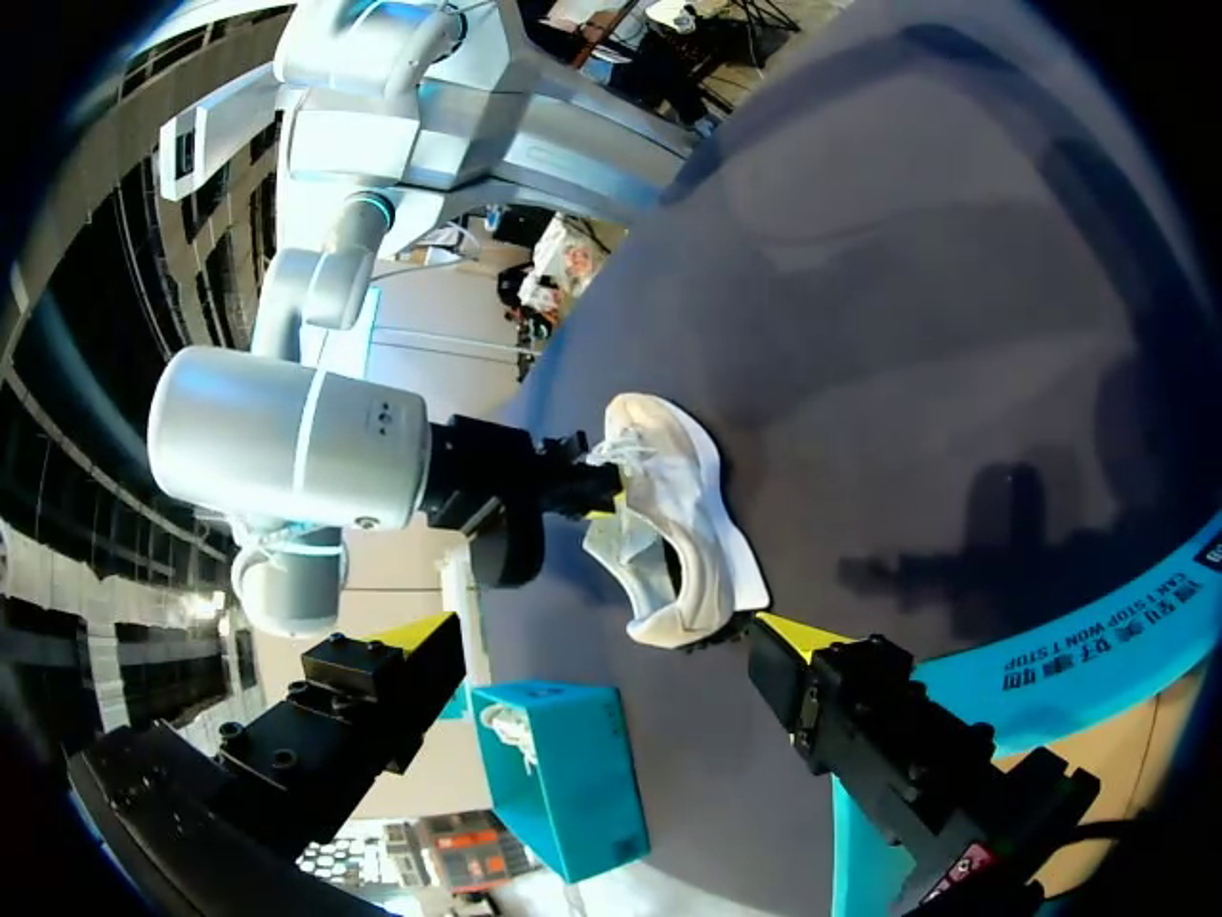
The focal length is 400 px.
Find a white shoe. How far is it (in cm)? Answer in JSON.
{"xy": [673, 514], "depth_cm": 33.5}
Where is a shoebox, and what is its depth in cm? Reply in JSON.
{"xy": [569, 807], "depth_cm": 39.1}
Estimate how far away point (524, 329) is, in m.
2.853
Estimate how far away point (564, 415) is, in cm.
70.2
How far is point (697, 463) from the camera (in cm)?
38.0
